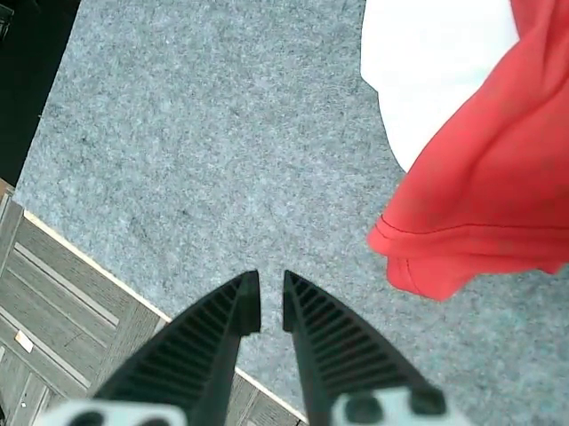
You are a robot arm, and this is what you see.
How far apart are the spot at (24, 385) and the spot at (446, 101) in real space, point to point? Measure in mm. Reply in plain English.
Around 1422mm.
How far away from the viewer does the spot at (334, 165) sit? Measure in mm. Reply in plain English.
It's about 256mm away.
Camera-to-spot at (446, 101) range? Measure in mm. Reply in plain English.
The depth is 189mm.
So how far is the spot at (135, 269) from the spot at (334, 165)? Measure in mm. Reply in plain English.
It comes to 176mm.
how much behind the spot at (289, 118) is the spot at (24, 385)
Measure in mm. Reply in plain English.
Roughly 921mm farther from the camera.
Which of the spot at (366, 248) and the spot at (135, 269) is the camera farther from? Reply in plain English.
The spot at (135, 269), by depth.
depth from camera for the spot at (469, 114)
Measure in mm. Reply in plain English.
I'd estimate 160mm.
